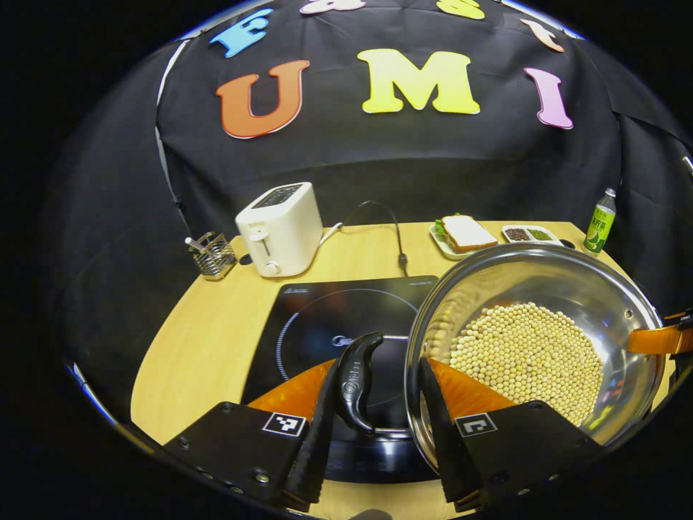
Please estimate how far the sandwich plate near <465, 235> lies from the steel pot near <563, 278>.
302 mm
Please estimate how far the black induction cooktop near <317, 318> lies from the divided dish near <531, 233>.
542 mm
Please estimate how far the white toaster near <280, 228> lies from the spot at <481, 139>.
617 mm
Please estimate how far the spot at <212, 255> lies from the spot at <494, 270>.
534 mm
